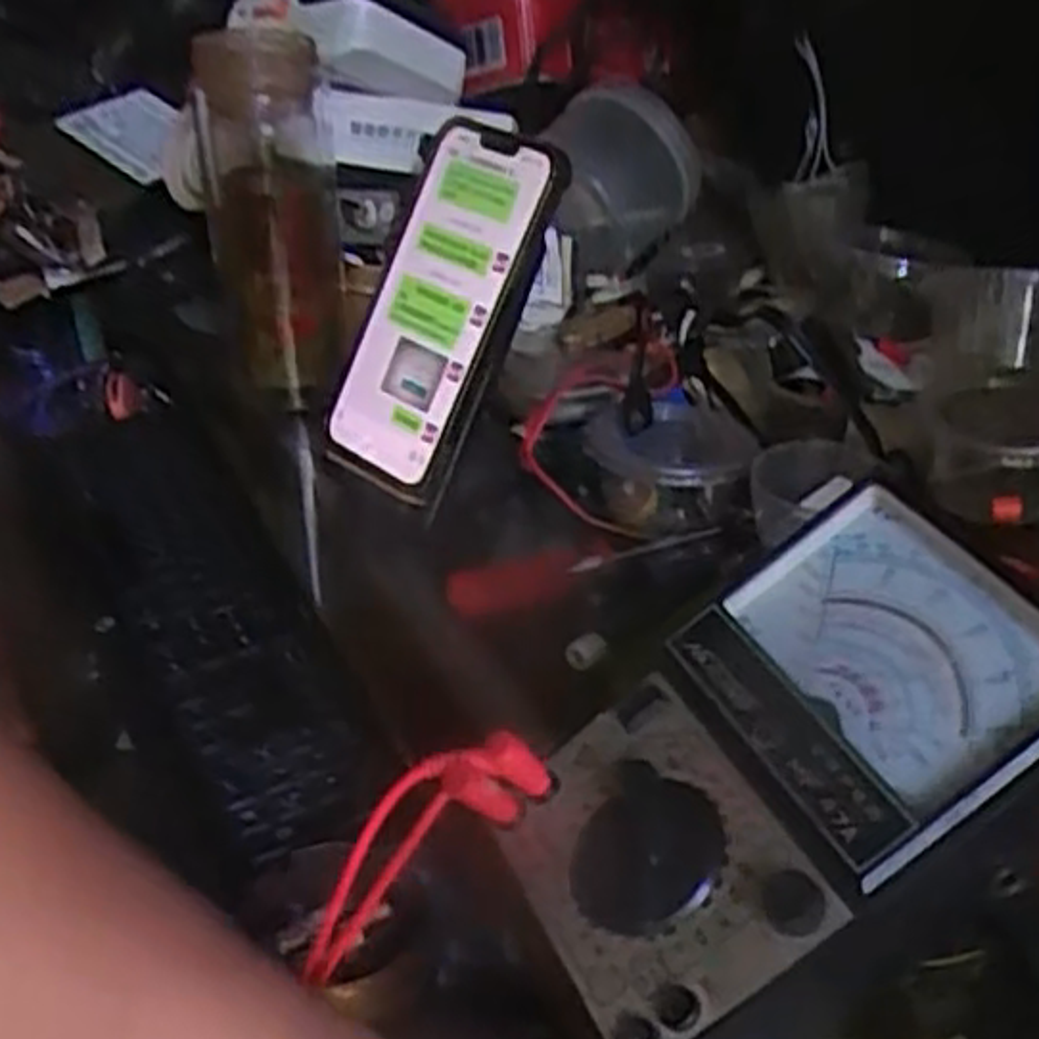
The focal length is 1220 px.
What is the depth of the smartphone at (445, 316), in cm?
54.5
